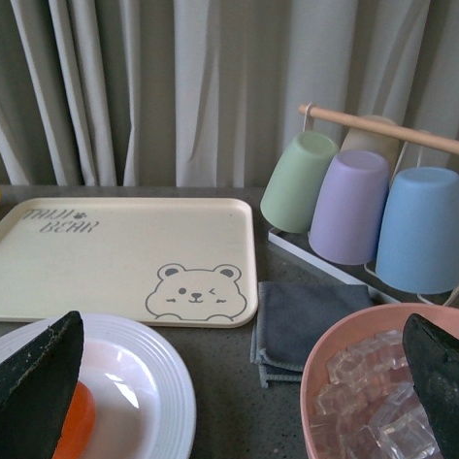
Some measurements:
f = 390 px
Shifting the gripper to the camera's left: is that moving closer to the orange near x=79, y=422?
Answer:
Yes
If a crop mistakenly cut the part of the plate near x=137, y=377 out of the photo, which half was removed, right or left?
Answer:
Left
If the gripper moved a little to the right in this view, would it get closer to the orange near x=79, y=422?
Answer:
No
If the camera were level and pointing due south, would the plate near x=137, y=377 be toward the west or east?
Answer:
East
